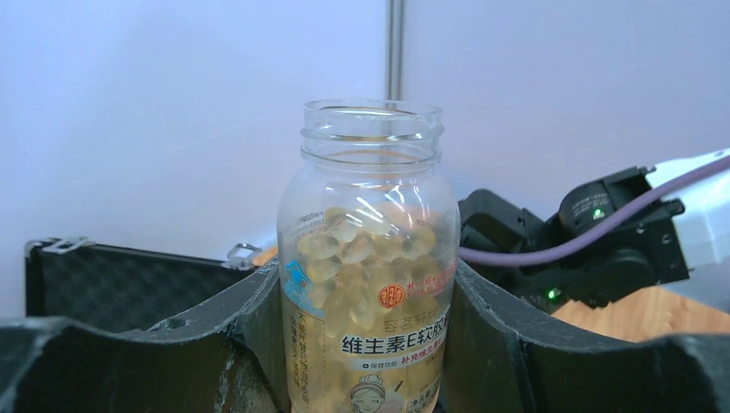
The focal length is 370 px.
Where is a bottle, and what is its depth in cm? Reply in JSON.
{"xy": [368, 219], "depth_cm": 8.1}
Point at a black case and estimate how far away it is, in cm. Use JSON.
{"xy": [117, 287], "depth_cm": 39.0}
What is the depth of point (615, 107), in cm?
60.9
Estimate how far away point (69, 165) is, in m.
0.45
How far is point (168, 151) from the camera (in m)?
0.53
